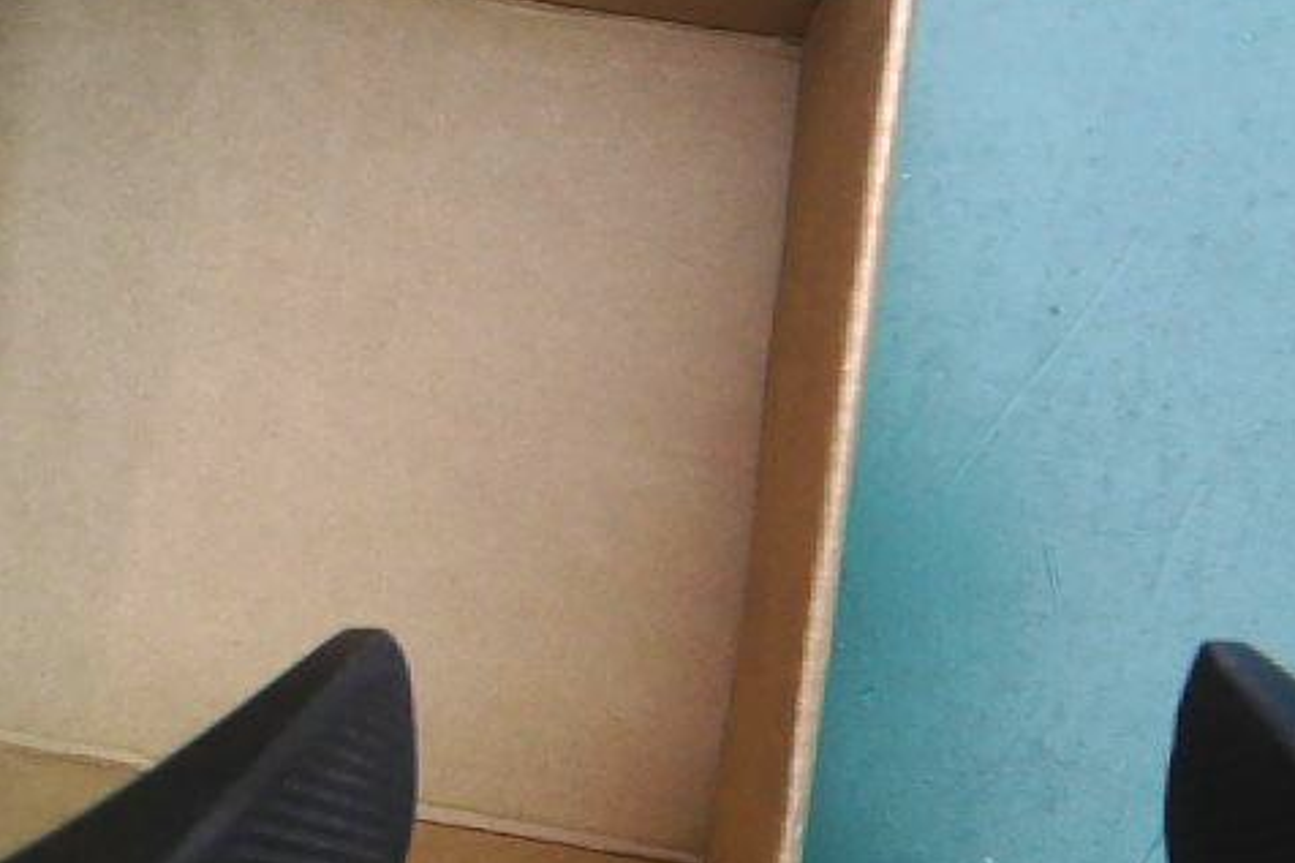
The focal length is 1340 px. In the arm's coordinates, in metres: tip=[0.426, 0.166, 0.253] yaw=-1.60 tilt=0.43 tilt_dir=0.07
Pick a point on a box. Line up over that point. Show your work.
Box: pixel (404, 153)
Going straight down, the gripper lands at: (814, 582)
Error right in the picture ≈ -0.091 m
Error up in the picture ≈ 0.091 m
Picture right, in the arm's axes = (cos(yaw), sin(yaw)) = (cos(-1.60), sin(-1.60)) = (-0.029, -1.000)
Picture up, in the arm's axes = (-sin(yaw), cos(yaw)) = (1.000, -0.029)
Move = error right × picture right + error up × picture up = -0.091 × (-0.029, -1.000) + 0.091 × (1.000, -0.029) = (0.094, 0.088) m
Goal = tip + move = (0.426, 0.166) + (0.094, 0.088) = (0.520, 0.254) m
Distance to move = √(0.094² + 0.088²) = 0.129 m
Lined up to begin with (within 0.02 m)? 0.129 ≥ 0.02, so no
